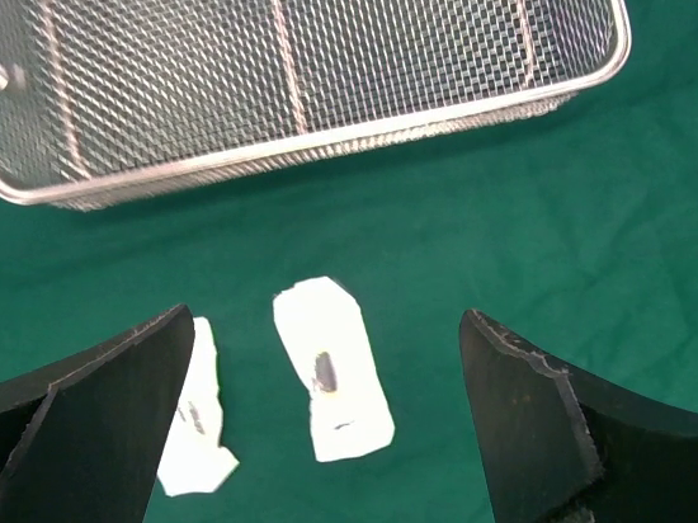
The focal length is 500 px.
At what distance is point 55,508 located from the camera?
3.11 inches

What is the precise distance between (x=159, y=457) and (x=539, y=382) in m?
0.093

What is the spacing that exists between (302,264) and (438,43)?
0.169 metres

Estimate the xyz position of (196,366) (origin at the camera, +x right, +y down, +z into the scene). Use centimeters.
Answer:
(-9.9, 6.8, 32.0)

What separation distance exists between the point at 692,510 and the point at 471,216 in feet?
0.922

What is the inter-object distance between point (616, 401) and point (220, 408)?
0.929ft

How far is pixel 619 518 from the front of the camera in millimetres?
64

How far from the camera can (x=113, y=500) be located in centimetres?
9.9

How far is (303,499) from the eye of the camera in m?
0.323

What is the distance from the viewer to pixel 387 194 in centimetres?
32.6

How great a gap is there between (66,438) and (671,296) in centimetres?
35.5

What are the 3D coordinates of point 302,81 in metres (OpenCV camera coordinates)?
(-0.030, -0.117, 0.325)

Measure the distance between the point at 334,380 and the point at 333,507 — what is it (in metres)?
0.084

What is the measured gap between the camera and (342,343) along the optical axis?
0.324m

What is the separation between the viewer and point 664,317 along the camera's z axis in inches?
12.74

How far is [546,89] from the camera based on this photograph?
0.263m

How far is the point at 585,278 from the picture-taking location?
325 mm

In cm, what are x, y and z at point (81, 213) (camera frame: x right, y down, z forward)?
(-17.6, -3.1, 32.5)
